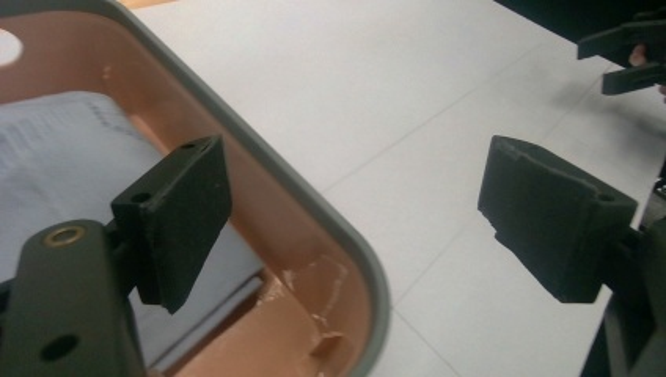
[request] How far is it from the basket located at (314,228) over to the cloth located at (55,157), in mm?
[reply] 138 millimeters.
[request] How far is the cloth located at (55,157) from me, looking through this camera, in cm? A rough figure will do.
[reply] 17 centimeters.
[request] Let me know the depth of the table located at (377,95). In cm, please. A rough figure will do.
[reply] 35 centimeters.
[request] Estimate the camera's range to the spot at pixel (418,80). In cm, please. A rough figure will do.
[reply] 38 centimeters.
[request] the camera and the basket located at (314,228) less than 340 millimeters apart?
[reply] Yes.
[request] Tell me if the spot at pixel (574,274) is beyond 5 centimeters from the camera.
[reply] Yes.
